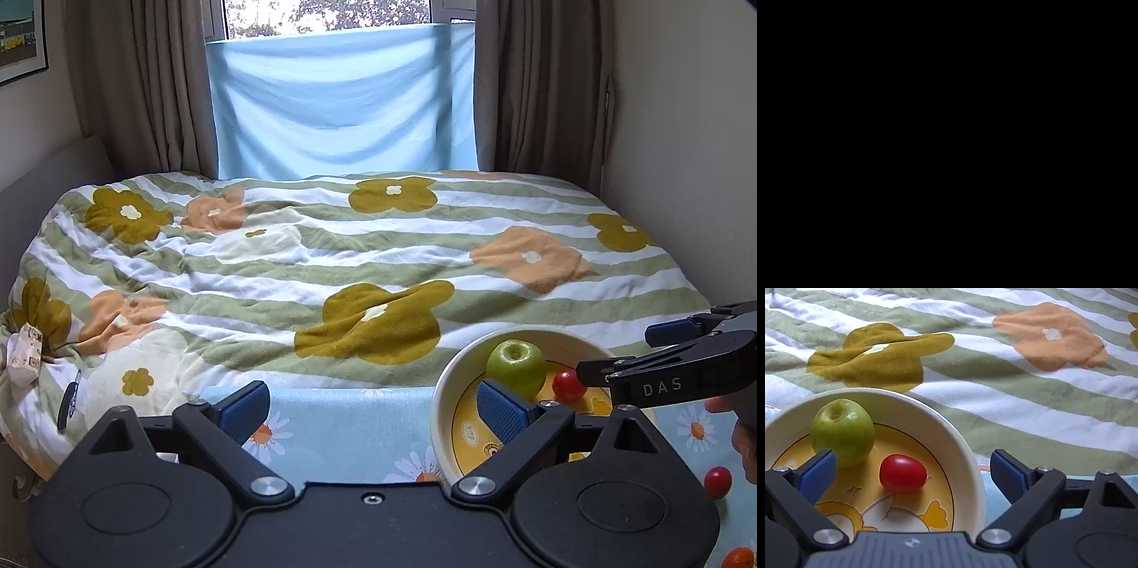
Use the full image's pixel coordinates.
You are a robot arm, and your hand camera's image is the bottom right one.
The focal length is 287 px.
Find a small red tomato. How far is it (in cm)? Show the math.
Position in the image: (902, 473)
Opposite edges: (879, 470), (927, 479)
Span in pixels = √((927 − 879)² + (479 − 470)²) = 49 px
Real span ≈ 3.6 cm
Depth = focal length × real span ÷ span in pixels = 287 × 3.6 ÷ 49 = 21.1 cm
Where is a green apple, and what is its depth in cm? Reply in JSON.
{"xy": [843, 432], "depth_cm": 20.2}
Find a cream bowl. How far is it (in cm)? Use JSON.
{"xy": [957, 441], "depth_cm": 20.8}
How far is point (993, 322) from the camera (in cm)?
66.3
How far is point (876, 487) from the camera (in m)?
0.217
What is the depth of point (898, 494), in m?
0.211
